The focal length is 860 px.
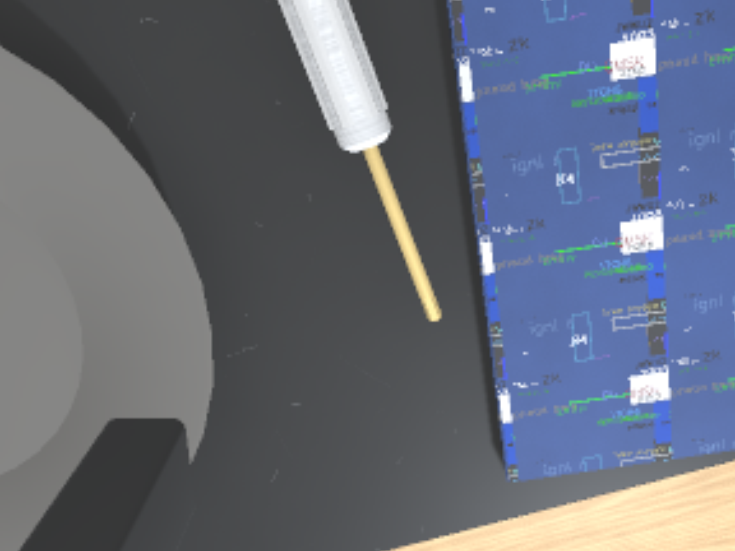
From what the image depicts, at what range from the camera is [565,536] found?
130.9 centimetres

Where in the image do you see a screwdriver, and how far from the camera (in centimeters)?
(338, 67), 30.3 centimeters

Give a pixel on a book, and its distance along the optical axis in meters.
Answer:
[664,174], 0.323 meters

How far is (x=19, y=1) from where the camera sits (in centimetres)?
32.0

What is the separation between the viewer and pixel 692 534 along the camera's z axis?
1302 mm

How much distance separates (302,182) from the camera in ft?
1.111

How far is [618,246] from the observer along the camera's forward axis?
0.333 metres

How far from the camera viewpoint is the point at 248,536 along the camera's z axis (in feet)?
1.291
